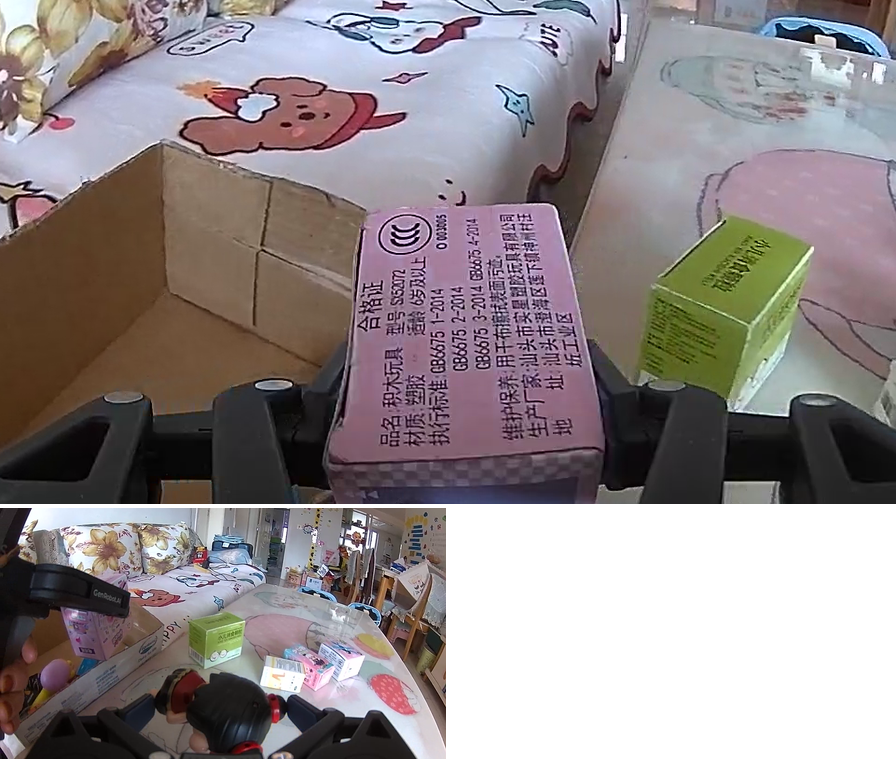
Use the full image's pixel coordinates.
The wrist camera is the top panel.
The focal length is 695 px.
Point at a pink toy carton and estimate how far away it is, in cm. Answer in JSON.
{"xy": [464, 333], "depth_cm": 11.7}
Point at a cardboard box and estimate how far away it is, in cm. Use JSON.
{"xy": [44, 305], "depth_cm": 25.8}
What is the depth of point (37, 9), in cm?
68.7
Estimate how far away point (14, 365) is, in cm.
24.6
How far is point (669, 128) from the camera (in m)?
0.59
